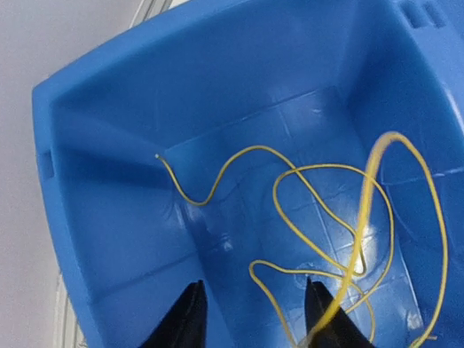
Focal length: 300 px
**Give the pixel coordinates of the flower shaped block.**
I don't see the flower shaped block anywhere in the frame.

**Find the blue bin. Give the pixel, then the depth in mm.**
<231, 55>, 123 millimetres

